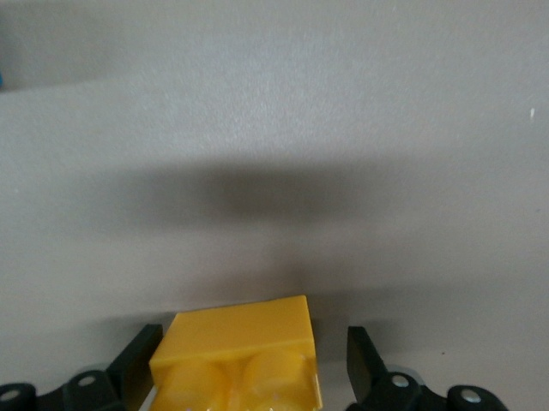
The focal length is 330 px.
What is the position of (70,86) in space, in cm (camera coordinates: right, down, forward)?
(-8.7, -5.2, 13.9)

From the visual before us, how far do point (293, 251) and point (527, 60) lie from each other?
0.130 meters

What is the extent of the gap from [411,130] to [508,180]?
0.169 ft

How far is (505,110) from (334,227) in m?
0.091

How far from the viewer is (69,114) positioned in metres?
0.141

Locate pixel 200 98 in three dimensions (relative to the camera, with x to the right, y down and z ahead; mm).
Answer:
(-33, -47, 141)

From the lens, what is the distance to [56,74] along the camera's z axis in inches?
5.43

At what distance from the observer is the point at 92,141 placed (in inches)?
5.64

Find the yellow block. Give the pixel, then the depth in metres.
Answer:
(237, 360), 0.125 metres

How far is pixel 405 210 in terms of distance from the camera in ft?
0.498

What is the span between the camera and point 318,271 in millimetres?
156

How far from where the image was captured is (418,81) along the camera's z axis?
0.466ft

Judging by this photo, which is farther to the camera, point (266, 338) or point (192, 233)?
point (192, 233)

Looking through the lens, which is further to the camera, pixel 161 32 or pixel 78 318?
pixel 78 318

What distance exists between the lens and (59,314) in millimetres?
157

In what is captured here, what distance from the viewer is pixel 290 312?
0.145 m

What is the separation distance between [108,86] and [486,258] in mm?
188

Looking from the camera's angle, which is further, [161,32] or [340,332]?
[340,332]
